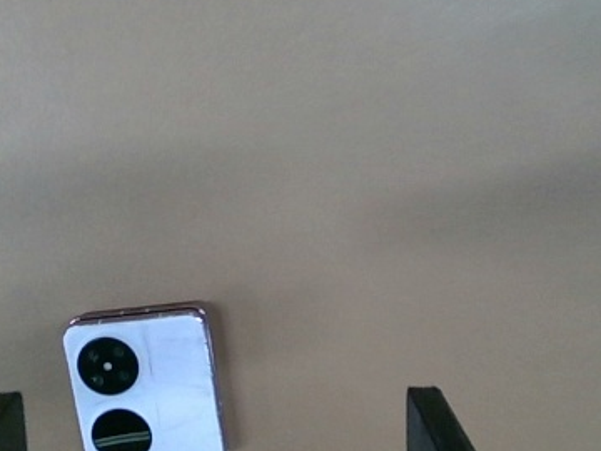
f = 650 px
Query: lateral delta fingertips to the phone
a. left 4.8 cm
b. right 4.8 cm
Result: a.
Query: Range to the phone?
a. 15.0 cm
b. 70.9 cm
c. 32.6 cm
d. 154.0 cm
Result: c.
